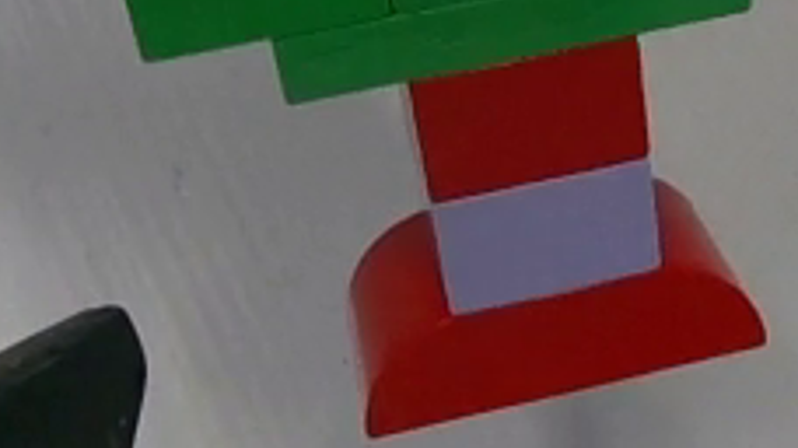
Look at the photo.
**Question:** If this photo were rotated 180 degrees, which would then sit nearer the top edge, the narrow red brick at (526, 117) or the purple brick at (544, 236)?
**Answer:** the purple brick

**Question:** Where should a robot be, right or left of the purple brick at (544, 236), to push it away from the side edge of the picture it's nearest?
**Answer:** right

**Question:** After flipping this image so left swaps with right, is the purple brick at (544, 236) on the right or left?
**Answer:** left

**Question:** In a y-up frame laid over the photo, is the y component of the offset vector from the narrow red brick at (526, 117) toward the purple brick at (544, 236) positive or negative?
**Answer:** negative

